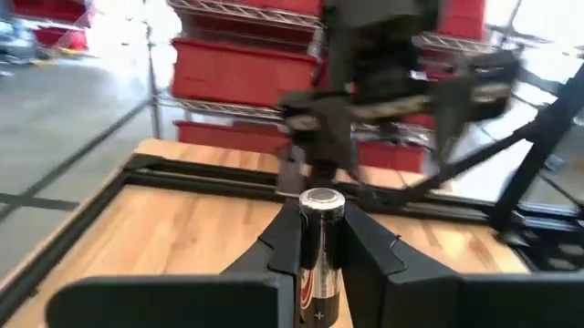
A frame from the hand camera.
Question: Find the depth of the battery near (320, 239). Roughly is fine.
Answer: 4 in

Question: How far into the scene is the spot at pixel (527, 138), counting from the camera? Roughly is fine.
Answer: 20 in

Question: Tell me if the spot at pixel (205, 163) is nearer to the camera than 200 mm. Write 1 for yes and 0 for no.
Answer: 0

